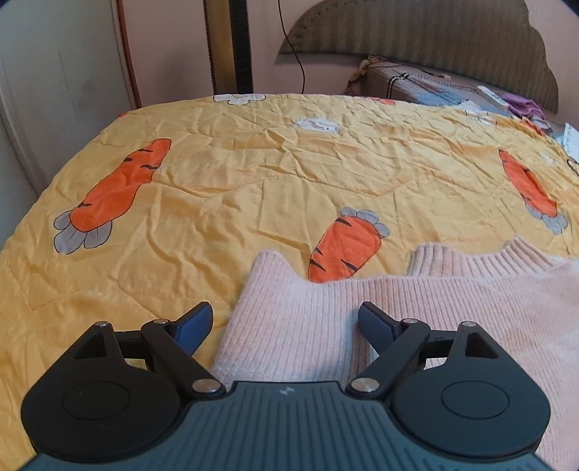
<question>Need to know the nearer one: pixel (x=116, y=72) or pixel (x=434, y=199).</question>
<answer>pixel (x=434, y=199)</answer>
<question>Need to know the nearer one: pixel (x=396, y=269) or pixel (x=230, y=12).</question>
<answer>pixel (x=396, y=269)</answer>
<question>Need to know the nearer one: pixel (x=308, y=16) or pixel (x=398, y=149).</question>
<answer>pixel (x=398, y=149)</answer>
